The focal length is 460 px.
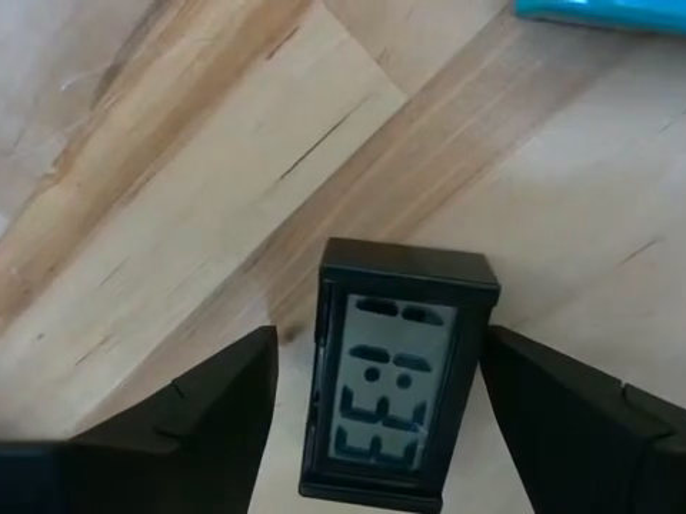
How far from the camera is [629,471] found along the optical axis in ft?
0.197

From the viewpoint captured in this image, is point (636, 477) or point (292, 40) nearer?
point (636, 477)

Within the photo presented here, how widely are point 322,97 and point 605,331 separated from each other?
0.079 meters

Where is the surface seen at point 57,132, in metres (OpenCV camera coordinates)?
(-0.058, -0.025, 0.093)

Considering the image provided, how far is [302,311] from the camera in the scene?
10.5 centimetres

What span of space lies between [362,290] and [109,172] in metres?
0.058

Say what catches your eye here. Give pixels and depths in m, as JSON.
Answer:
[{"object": "small black clock", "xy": [399, 374], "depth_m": 0.089}]

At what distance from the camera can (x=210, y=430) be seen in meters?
0.065

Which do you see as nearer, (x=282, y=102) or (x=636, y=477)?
(x=636, y=477)

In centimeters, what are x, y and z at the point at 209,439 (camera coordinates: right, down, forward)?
(-1.9, 2.5, 6.4)

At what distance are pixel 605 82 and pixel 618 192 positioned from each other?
21 millimetres

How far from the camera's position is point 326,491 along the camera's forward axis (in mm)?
99

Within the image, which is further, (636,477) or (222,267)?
(222,267)

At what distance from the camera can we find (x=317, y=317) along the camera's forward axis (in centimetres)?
8.7

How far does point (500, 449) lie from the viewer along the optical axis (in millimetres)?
117

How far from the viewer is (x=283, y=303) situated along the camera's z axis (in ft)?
0.344

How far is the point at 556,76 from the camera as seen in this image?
82 mm
